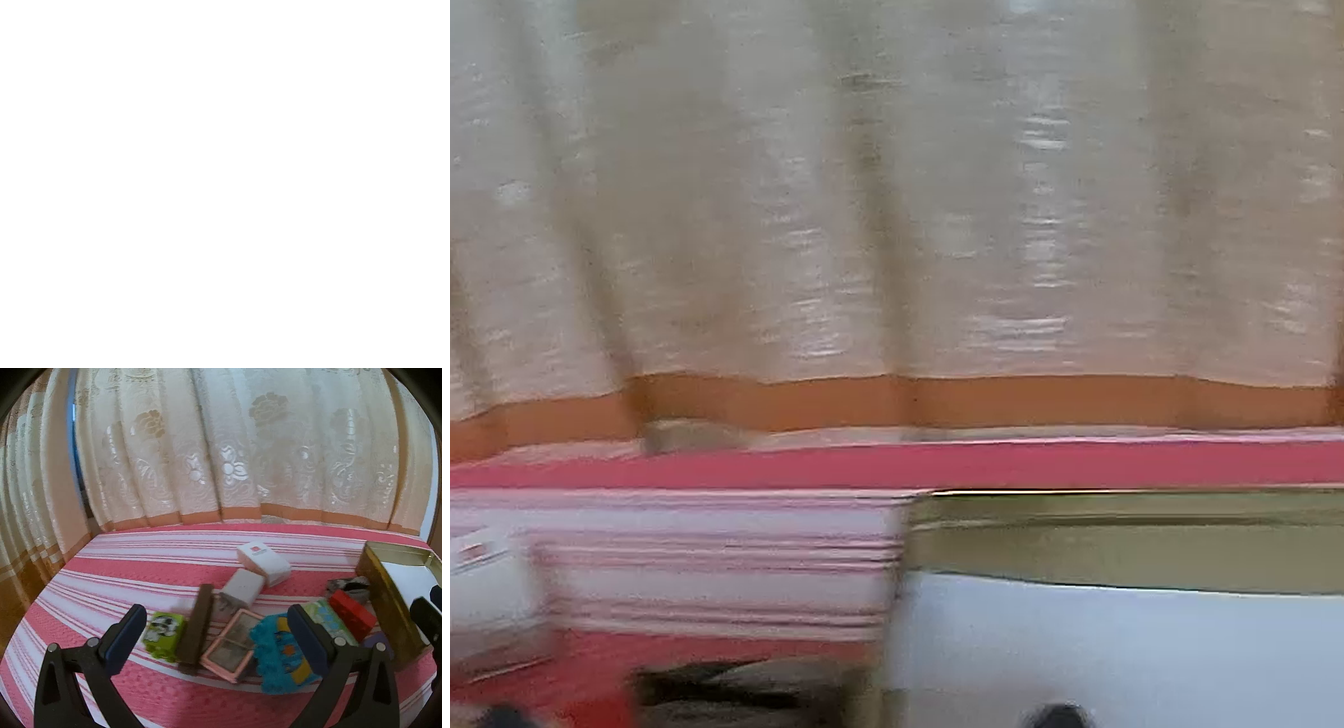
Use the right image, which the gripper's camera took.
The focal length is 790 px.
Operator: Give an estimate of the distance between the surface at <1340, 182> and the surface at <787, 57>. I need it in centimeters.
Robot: 30.0 centimeters
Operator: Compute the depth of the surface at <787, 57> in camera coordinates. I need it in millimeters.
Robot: 360 millimeters
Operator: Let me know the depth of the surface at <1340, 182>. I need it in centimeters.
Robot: 38.3 centimeters
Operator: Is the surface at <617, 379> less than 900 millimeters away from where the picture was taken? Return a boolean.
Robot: True
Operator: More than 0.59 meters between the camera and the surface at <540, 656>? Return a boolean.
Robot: False
